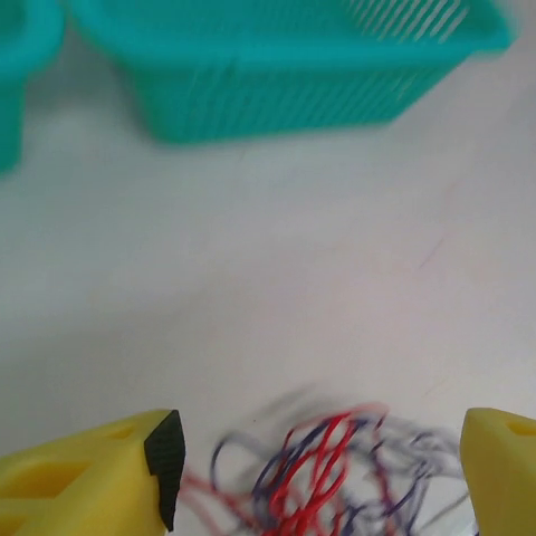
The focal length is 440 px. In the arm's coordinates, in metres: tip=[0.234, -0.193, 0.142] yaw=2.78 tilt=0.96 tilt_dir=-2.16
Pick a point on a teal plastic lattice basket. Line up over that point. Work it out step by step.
Teal plastic lattice basket: pixel (218, 69)
Spot straight below the gripper: (235, 465)
Offset right in the image ≈ -0.032 m
Offset up in the image ≈ 0.175 m
Image right, in the arm's axes = (cos(yaw), sin(yaw)) = (cos(2.78), sin(2.78)) = (-0.935, 0.354)
Image up, in the arm's axes = (-sin(yaw), cos(yaw)) = (-0.354, -0.935)
Move = offset right × image right + offset up × image up = -0.032 × (-0.935, 0.354) + 0.175 × (-0.354, -0.935) = (-0.032, -0.175) m
Goal = tip + move = (0.234, -0.193) + (-0.032, -0.175) = (0.202, -0.368) m
Distance to move = √((-0.032)² + (-0.175)²) = 0.178 m
Lined up before moving (within 0.02 m)? 0.178 ≥ 0.02, so no
